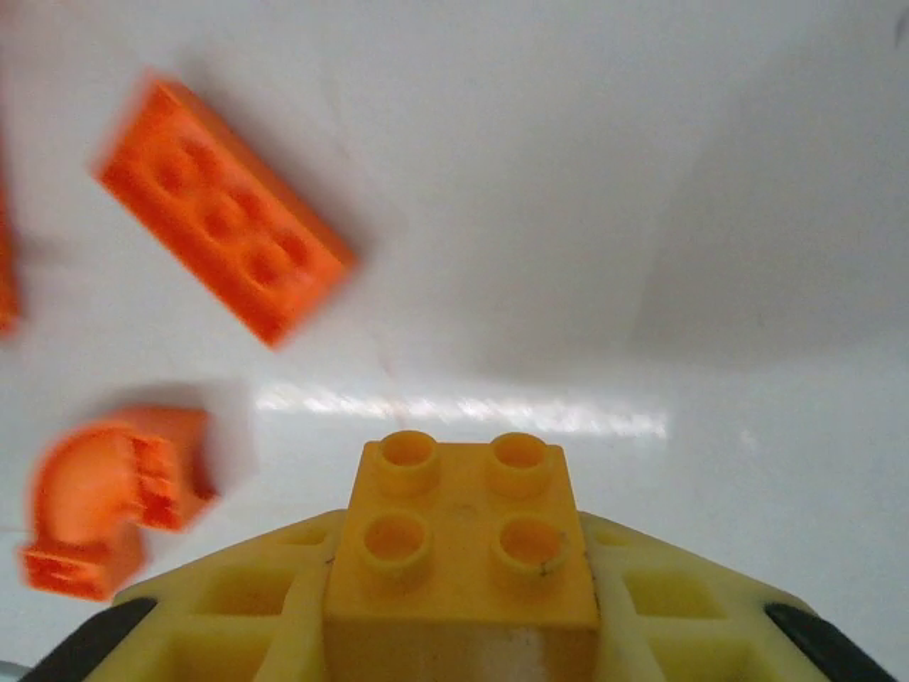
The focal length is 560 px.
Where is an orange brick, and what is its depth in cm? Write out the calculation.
Pixel: (178, 169)
Edges: (132, 122), (316, 306)
Size in pixels = sqrt((316 - 132)^2 + (306 - 122)^2) = 260 px
True size: about 6.3 cm
Depth = focal length * true size / size in pixels = 560 * 6.3 / 260 = 13.6 cm
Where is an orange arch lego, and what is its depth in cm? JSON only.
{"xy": [128, 472], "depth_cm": 16.2}
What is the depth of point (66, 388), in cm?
17.7
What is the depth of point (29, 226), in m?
0.162
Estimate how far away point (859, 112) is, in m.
0.112
